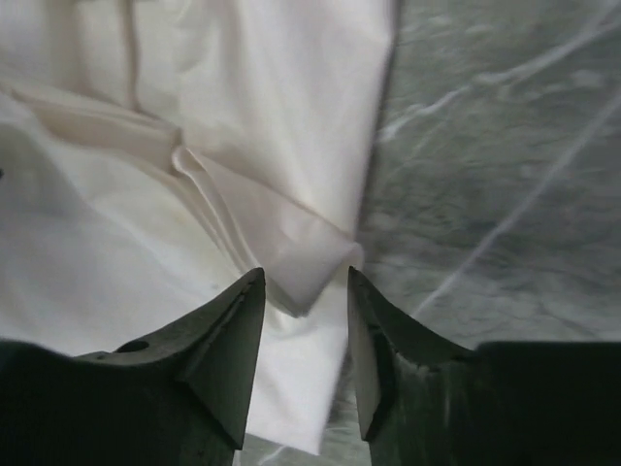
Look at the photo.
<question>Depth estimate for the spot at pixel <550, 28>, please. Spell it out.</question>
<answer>one hundred twenty-one millimetres</answer>
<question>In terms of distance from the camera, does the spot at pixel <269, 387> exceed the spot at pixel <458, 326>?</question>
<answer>yes</answer>
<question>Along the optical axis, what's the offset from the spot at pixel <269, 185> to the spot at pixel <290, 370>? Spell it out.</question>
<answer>thirty-nine millimetres</answer>
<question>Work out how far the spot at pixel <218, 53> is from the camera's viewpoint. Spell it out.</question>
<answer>one hundred forty-four millimetres</answer>
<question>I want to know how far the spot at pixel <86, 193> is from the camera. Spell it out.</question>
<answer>one hundred sixty-one millimetres</answer>
